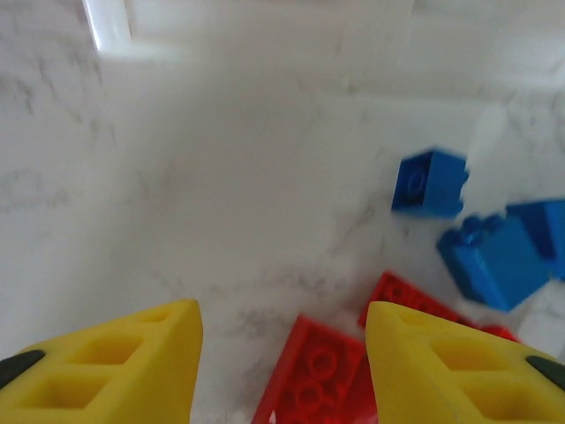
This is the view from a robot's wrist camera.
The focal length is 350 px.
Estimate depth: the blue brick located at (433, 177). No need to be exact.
17 cm
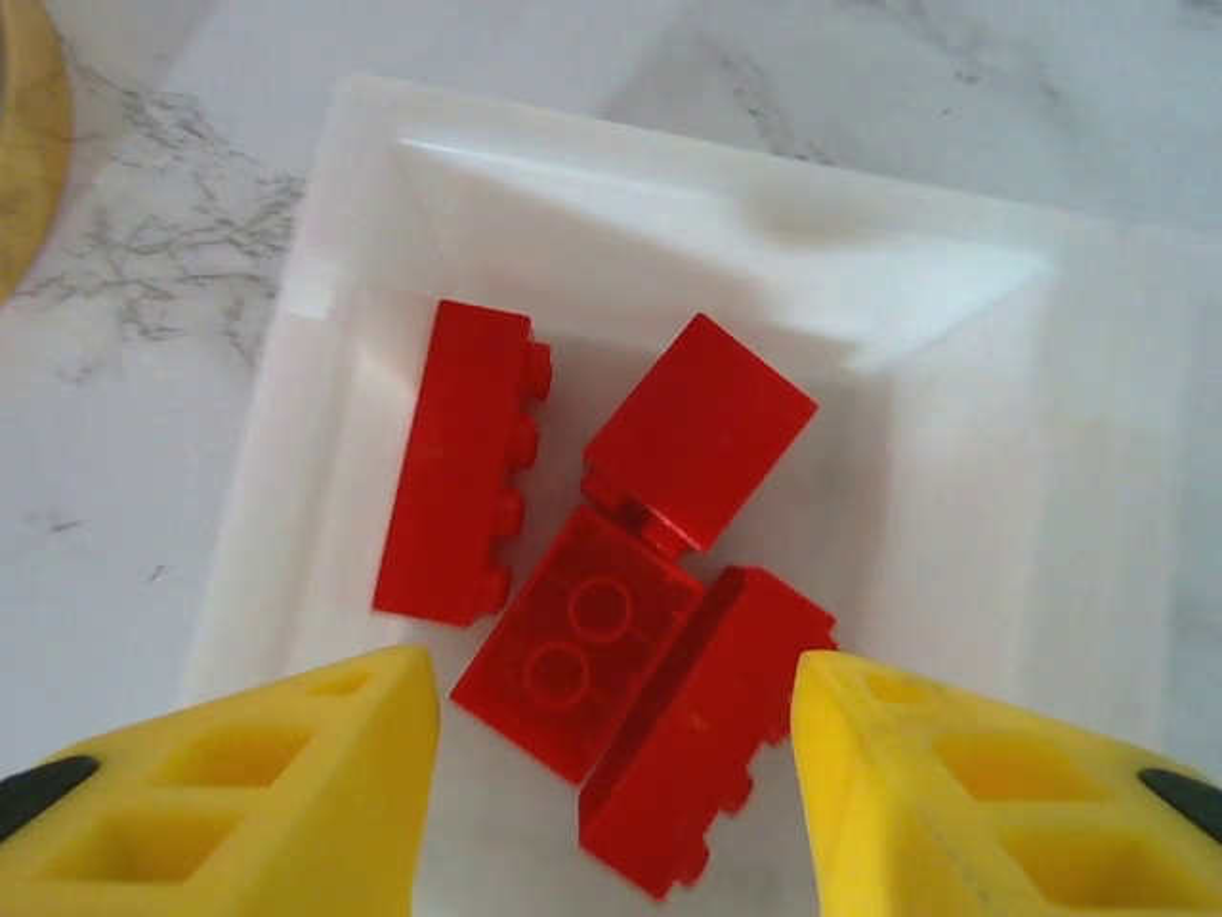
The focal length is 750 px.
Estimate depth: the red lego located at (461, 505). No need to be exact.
15 cm
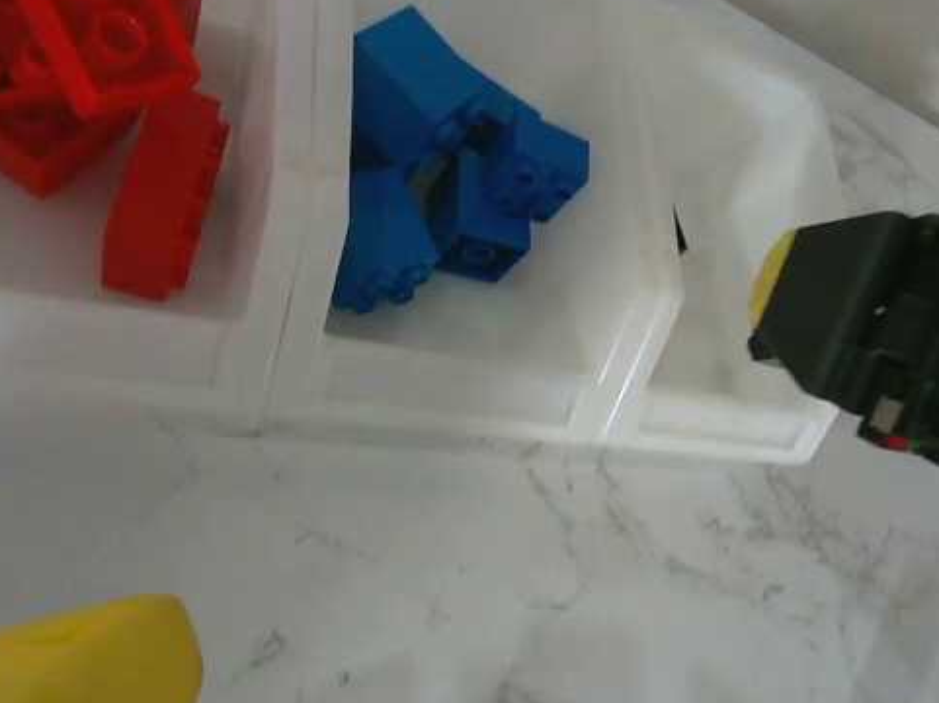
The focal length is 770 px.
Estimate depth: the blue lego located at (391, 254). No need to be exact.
27 cm
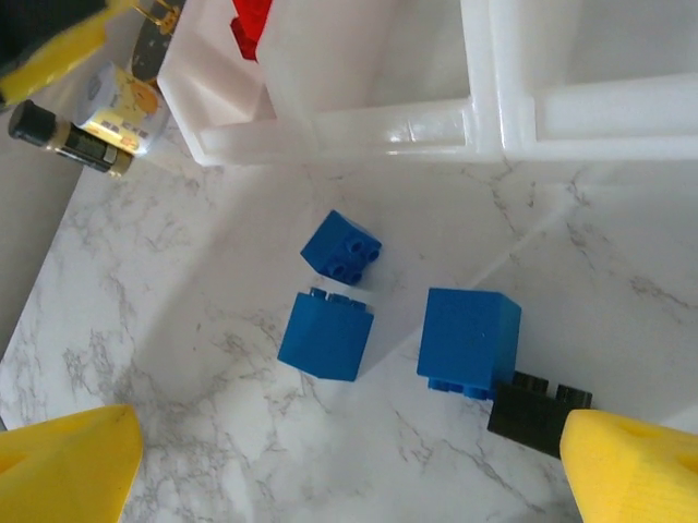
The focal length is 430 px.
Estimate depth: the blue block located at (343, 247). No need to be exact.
23 cm
